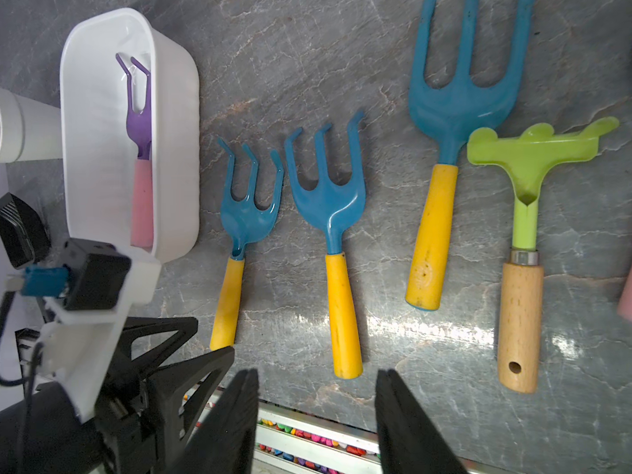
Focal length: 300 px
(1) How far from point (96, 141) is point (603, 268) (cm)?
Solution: 49.3 centimeters
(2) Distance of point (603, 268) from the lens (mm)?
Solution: 196 millimeters
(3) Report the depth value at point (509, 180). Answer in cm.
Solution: 21.2 centimeters
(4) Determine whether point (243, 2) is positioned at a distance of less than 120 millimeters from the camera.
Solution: no
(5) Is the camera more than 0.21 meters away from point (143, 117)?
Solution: yes
